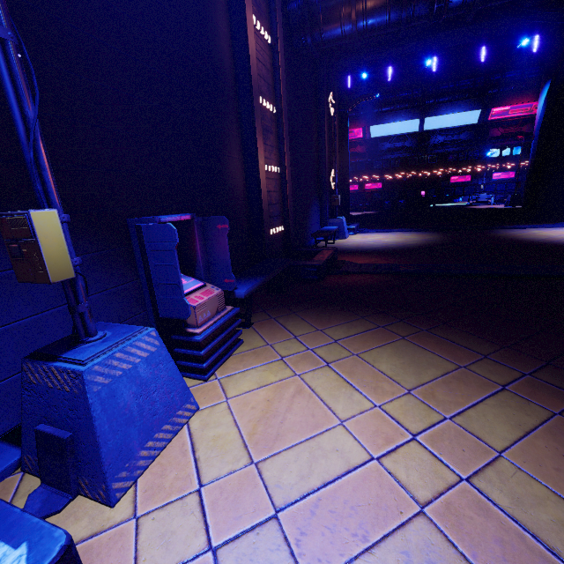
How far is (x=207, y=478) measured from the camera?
7.30 ft

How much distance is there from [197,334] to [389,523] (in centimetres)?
240

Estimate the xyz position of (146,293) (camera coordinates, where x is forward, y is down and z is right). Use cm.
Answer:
(345, 15, -166)

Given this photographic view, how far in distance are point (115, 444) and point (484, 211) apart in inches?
1133

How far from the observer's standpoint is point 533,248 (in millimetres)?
9023

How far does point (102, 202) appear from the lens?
11.7ft

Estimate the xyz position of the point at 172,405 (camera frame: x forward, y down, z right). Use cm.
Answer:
(268, 117, -104)

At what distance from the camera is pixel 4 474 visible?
234cm

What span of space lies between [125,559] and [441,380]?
317cm

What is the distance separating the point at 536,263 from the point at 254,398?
27.4 ft

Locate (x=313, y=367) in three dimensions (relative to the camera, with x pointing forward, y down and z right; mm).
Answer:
(3592, 1083, 398)

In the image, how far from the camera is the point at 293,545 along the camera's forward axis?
1.75 metres

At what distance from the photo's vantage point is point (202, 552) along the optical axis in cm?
175

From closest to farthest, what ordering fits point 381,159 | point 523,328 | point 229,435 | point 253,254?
point 229,435
point 523,328
point 253,254
point 381,159

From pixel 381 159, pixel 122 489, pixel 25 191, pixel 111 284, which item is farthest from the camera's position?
pixel 381 159

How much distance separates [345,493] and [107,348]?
2.11 meters

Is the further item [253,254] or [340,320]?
[253,254]

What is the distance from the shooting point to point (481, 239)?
1127 cm

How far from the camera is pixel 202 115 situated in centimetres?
539

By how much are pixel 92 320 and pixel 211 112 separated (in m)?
5.00

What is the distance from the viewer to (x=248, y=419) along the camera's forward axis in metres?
2.81

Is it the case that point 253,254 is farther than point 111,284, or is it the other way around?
point 253,254

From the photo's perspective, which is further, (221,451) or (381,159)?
(381,159)
